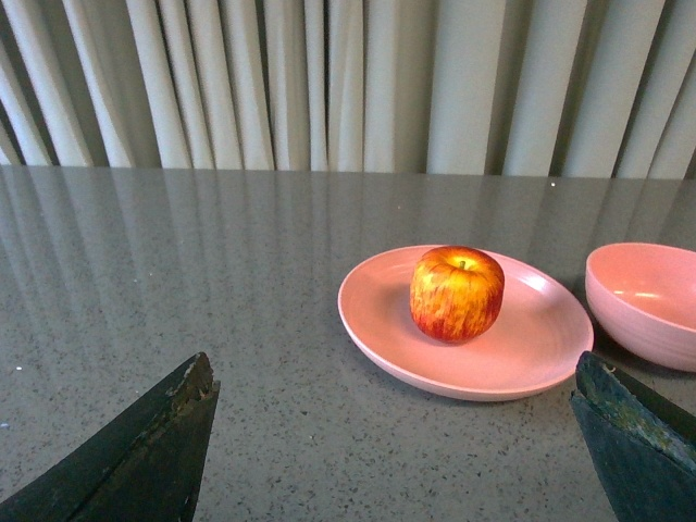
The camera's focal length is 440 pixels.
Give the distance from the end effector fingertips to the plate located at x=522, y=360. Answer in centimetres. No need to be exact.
Approx. 25 centimetres.

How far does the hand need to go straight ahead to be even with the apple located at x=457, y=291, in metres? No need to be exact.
Approx. 0.17 metres.

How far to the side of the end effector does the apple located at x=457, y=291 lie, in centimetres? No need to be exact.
7 centimetres right.

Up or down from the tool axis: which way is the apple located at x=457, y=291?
Down.

